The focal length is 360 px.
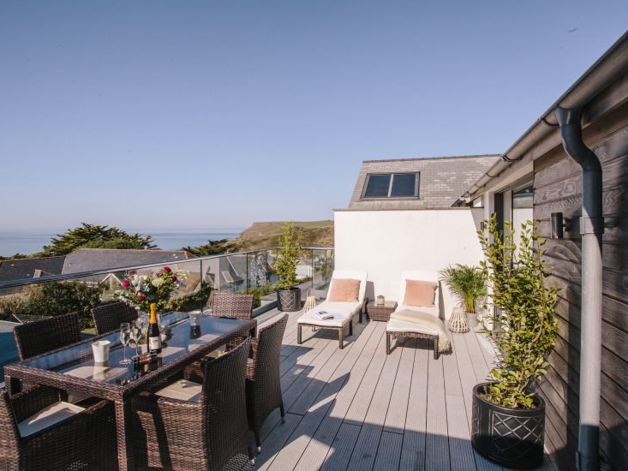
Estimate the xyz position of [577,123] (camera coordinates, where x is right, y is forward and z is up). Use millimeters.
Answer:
(1422, 2014, 605)

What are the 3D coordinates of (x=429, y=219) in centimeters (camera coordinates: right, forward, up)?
(226, 719, 31)

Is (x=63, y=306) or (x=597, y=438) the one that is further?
(x=63, y=306)

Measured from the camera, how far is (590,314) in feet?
6.41

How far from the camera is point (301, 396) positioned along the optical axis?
3.60 meters

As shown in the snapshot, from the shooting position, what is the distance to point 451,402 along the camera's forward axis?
3.52 m

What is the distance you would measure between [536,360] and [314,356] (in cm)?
279

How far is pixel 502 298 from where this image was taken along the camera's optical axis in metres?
2.70

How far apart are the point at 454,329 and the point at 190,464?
4928 millimetres

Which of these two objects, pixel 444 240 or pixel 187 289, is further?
pixel 444 240

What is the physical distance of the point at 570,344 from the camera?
2458 mm

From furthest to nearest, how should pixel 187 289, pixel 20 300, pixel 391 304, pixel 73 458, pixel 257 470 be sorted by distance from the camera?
1. pixel 391 304
2. pixel 187 289
3. pixel 20 300
4. pixel 257 470
5. pixel 73 458

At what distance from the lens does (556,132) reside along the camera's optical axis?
2.38m

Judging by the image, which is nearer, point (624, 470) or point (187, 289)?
point (624, 470)

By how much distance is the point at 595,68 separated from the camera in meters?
1.56

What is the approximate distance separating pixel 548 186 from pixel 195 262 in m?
4.45

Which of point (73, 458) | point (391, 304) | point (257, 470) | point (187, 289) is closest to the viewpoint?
point (73, 458)

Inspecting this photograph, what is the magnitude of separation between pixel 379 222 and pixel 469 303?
225 centimetres

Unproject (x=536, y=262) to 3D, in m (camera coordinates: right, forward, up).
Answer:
(1.80, 3.01, -0.22)

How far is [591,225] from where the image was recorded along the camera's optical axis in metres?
1.95

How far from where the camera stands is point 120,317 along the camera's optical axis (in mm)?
3559

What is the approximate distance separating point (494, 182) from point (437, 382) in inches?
106

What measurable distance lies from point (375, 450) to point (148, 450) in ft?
5.25
